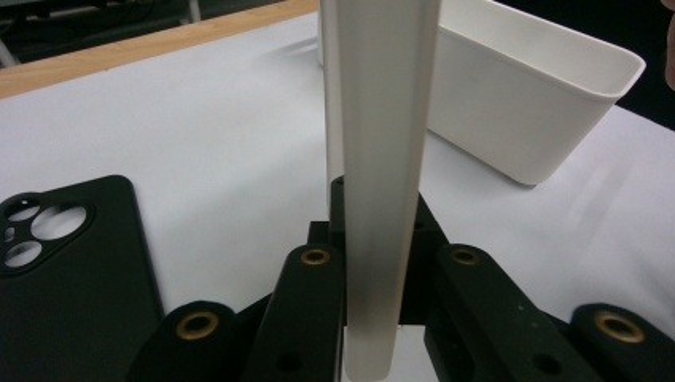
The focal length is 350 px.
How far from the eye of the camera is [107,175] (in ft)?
0.832

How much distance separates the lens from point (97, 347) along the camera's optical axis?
0.167 meters

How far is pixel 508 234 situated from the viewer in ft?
0.846

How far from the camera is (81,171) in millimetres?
254

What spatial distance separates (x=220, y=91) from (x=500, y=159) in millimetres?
268

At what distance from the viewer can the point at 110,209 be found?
0.727ft

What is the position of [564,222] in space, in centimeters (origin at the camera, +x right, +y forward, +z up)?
(18.0, 27.3, -2.4)

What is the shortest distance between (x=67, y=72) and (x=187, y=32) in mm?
151

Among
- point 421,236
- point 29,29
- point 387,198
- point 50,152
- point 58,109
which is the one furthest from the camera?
point 29,29

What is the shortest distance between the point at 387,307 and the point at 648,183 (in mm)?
368

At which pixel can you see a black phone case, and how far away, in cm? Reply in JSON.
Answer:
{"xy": [72, 263], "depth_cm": 19.4}

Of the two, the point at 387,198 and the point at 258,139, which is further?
the point at 258,139

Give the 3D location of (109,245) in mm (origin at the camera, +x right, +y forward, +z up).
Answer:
(-136, 204, -32)

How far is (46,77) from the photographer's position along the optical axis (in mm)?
360

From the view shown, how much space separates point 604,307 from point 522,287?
0.190m

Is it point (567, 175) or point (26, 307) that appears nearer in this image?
point (26, 307)

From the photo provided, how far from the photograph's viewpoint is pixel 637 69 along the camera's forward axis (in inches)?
9.85

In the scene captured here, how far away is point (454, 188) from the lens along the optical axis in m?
0.284
